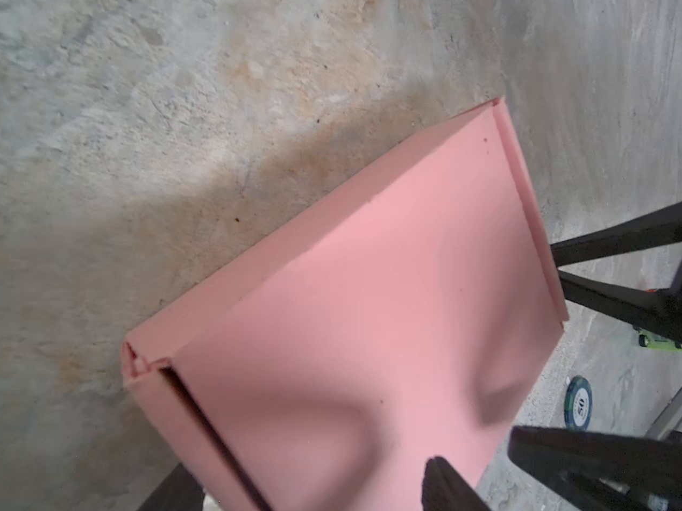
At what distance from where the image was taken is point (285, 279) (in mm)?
88

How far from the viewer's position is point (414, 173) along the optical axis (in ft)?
0.387

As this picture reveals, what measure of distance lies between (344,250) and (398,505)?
7.2cm

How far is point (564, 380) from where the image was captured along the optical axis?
27.4cm

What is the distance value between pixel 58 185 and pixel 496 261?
14.6 centimetres

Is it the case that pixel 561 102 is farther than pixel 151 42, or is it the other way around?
pixel 561 102

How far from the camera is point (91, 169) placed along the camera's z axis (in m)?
0.098

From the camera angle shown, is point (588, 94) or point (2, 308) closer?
point (2, 308)

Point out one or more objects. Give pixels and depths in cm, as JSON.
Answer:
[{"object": "pink folded paper box", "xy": [371, 290], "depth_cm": 10.4}]

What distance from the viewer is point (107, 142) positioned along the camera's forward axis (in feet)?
0.330

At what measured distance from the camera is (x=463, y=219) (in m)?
0.132

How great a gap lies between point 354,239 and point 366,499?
0.068 meters

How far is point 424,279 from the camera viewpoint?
0.118 metres

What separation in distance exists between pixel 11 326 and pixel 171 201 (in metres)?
0.052

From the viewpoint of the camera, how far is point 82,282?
0.312 ft

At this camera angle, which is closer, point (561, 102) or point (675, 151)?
point (561, 102)

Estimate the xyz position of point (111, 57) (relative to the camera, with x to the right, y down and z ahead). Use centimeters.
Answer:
(-6.7, -5.4, 10.2)

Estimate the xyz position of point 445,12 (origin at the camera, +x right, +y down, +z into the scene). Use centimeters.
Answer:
(5.3, -11.8, 19.8)
